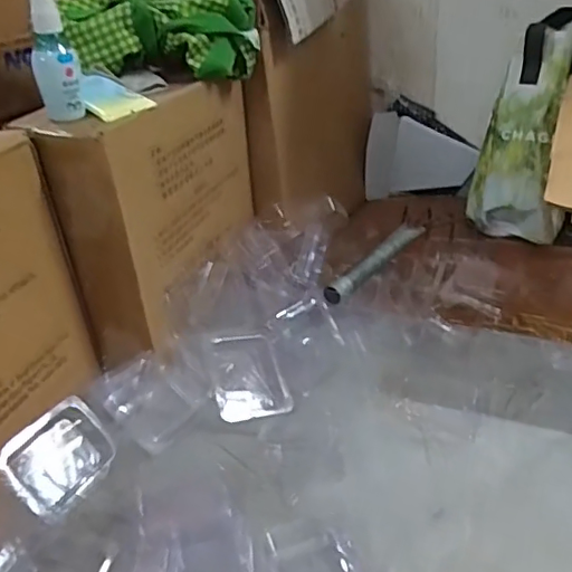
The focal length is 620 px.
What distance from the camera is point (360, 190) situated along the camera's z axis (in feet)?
3.445

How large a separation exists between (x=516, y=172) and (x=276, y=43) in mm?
374

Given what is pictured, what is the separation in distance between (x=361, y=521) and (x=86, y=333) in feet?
1.097

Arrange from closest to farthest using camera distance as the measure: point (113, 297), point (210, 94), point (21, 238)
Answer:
point (21, 238) < point (113, 297) < point (210, 94)

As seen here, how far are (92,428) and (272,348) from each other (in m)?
0.186

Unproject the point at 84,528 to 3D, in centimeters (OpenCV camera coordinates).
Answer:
(-16.4, 19.8, 51.9)

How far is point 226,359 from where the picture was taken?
621mm

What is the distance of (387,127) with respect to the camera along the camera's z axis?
3.335 ft

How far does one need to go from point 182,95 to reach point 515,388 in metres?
0.454

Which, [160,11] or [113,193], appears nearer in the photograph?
[113,193]

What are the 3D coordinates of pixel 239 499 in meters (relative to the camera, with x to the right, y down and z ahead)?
(-0.038, 0.176, 0.516)

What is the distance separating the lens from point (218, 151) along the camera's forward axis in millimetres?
738

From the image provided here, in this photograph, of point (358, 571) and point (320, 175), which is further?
point (320, 175)

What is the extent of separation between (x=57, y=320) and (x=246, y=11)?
387mm

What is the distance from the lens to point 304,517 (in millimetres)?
504

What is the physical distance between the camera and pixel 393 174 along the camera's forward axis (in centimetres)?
106.5

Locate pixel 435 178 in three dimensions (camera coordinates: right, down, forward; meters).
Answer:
(0.257, -0.186, 1.062)

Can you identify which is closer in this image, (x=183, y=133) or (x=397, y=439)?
(x=397, y=439)

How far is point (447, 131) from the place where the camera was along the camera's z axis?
3.409 ft

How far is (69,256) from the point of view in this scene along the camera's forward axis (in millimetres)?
618

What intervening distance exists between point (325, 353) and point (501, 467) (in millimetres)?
204

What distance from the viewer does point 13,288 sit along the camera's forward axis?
556mm

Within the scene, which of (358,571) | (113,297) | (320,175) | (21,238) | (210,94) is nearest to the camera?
(358,571)
